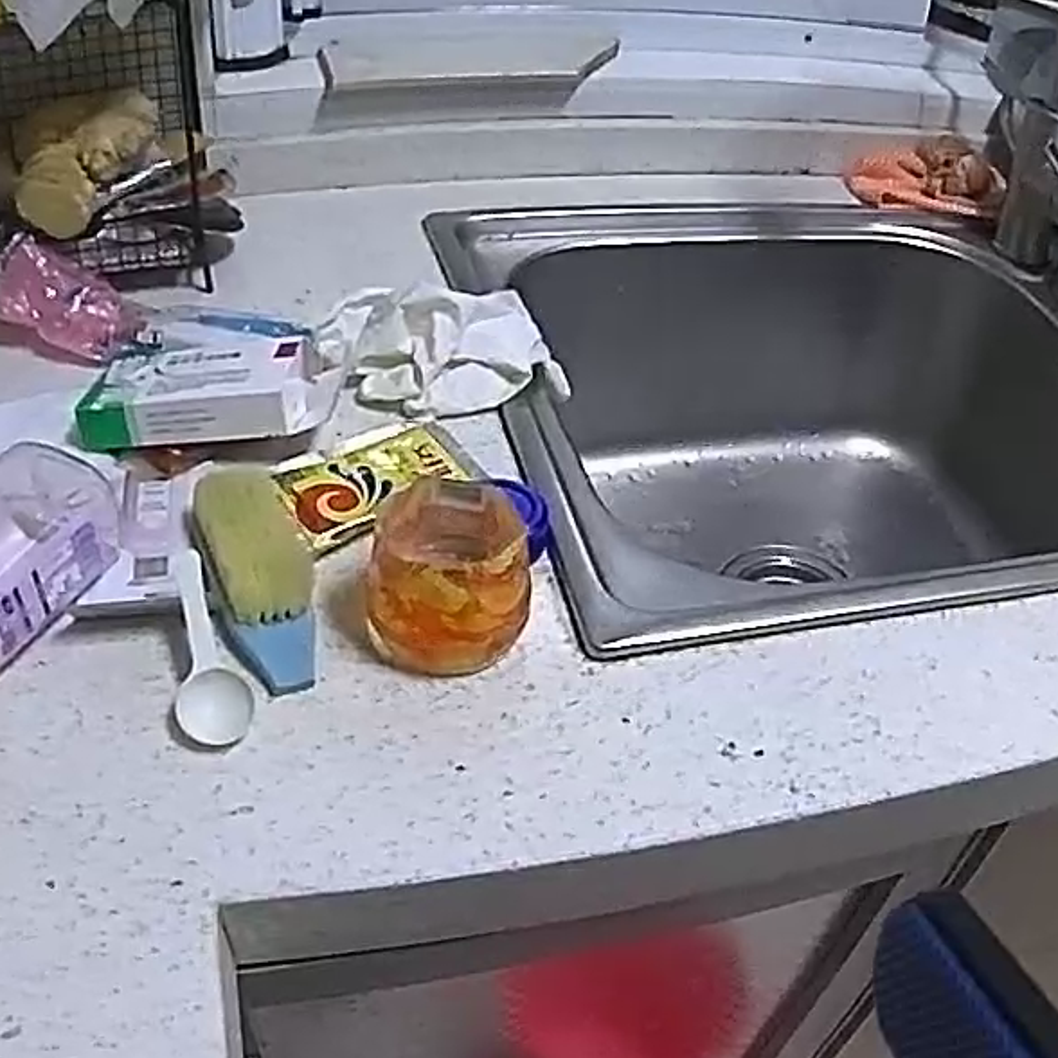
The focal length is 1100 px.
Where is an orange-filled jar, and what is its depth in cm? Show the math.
Location: (448, 582)
Opposite edges: (448, 483), (448, 673)
Size in pixels = 673 - 483 = 190 px
True size: about 7.0 cm
Depth = focal length * true size / size in pixels = 1100 * 7.0 / 190 = 40.5 cm
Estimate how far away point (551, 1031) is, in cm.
50.4
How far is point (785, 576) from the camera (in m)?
0.72
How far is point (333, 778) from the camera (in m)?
0.37
